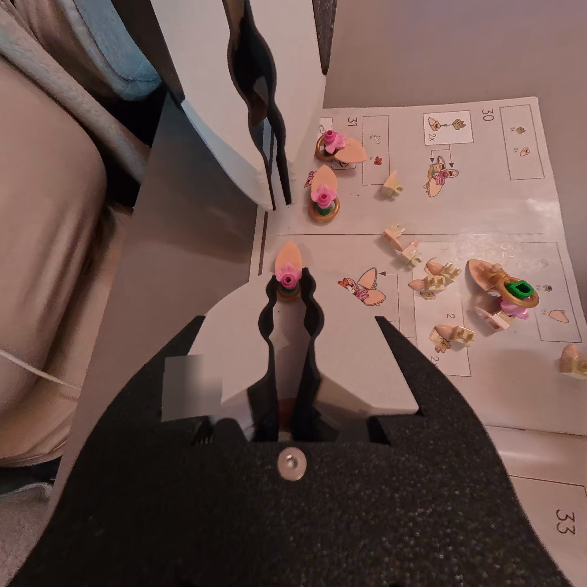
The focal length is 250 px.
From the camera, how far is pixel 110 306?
0.164 metres

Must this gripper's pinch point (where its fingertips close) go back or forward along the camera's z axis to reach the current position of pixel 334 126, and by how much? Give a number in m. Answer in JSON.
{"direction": "forward", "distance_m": 0.031}

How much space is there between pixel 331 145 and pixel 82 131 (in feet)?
0.611

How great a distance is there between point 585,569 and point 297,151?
212 millimetres

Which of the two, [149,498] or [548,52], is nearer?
[149,498]

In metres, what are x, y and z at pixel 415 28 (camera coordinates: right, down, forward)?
(0.094, -0.204, 0.190)

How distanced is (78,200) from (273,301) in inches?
7.05

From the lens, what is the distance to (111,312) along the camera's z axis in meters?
0.163

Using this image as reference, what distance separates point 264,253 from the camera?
15.9cm

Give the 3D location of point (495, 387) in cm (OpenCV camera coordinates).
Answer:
(10.0, 4.6, 12.2)

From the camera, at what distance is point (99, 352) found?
157mm

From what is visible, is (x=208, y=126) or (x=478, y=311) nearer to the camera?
(x=208, y=126)

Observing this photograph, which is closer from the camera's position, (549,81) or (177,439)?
(177,439)

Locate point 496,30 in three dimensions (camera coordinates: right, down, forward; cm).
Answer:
(14.7, -19.0, 17.8)

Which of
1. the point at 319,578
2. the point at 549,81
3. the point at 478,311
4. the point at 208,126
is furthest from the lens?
the point at 549,81

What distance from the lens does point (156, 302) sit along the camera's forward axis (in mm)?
160

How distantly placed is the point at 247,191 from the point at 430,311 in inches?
4.57

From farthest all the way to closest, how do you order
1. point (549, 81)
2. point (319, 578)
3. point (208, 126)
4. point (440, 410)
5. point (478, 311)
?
1. point (549, 81)
2. point (478, 311)
3. point (208, 126)
4. point (440, 410)
5. point (319, 578)

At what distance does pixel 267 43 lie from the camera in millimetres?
102

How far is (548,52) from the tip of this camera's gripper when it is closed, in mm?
233

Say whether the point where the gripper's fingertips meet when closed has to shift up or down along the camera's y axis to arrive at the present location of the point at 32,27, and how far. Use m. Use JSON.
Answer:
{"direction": "up", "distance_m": 0.196}

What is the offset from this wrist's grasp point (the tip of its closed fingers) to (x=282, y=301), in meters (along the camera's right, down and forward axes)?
(-0.005, 0.015, 0.005)

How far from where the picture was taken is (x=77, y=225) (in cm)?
18.1

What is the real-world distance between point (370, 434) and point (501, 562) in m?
0.028

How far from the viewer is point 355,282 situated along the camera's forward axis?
0.146 meters

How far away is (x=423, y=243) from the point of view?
14.6cm
